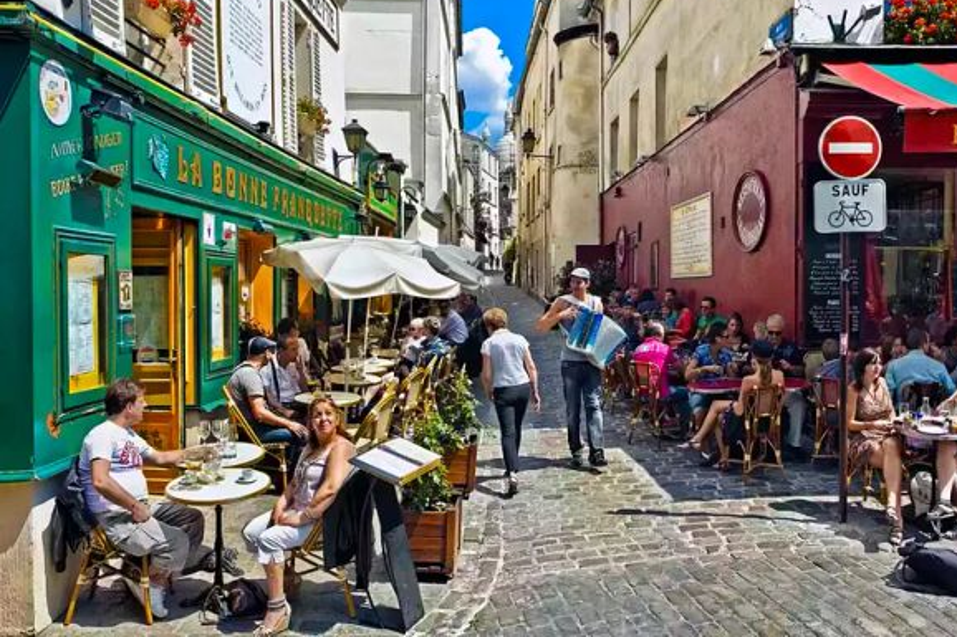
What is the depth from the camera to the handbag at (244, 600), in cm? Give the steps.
Edges: (225, 598), (268, 598)
Actual size across the line of sight ≈ 23.6 cm
Size in the image = 268 − 225 = 43 px
Focal length ≈ 770 px
Distance from the camera = focal length × actual size ÷ size in the image = 770 × 23.6 ÷ 43 = 422.6 cm
